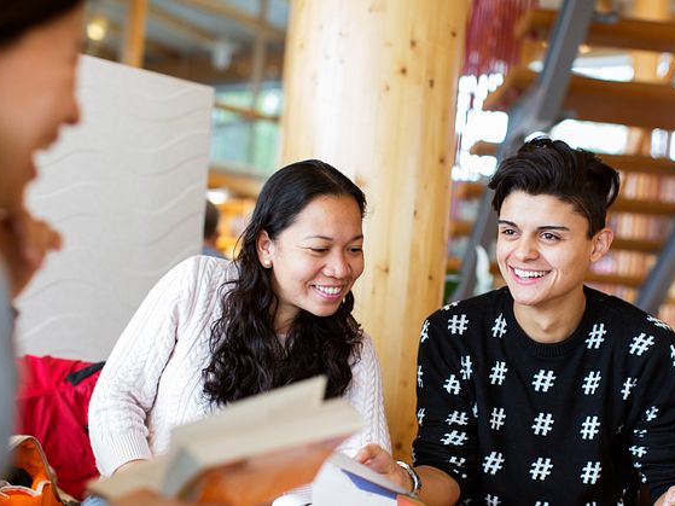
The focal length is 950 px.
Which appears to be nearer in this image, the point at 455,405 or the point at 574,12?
the point at 455,405

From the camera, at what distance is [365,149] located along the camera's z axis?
2.72 metres

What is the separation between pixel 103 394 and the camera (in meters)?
1.97

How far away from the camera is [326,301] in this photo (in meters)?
2.00

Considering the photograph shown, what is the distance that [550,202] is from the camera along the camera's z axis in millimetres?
2084

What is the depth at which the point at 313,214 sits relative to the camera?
6.61 ft

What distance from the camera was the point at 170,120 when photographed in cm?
340

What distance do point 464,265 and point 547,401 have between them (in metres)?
2.92

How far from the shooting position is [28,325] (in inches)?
124

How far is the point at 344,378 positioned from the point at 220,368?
0.27 m

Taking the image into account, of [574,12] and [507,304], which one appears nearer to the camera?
[507,304]

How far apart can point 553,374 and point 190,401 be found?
0.79 m

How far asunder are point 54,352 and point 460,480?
5.41ft

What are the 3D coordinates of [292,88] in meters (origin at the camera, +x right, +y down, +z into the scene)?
(-0.14, -0.50, 2.90)

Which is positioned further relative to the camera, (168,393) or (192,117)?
(192,117)

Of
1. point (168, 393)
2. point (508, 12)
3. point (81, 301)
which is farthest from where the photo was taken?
point (508, 12)

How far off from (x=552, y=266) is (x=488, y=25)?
3.65m

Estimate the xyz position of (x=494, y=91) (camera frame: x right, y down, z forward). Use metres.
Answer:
(0.81, -0.84, 4.92)

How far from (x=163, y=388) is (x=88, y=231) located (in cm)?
135

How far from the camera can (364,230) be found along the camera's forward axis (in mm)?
2728

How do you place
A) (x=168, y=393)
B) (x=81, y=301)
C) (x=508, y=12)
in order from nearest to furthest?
1. (x=168, y=393)
2. (x=81, y=301)
3. (x=508, y=12)

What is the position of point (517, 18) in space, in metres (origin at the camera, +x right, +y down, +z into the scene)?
(1.00, -1.30, 5.27)

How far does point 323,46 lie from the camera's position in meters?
2.78
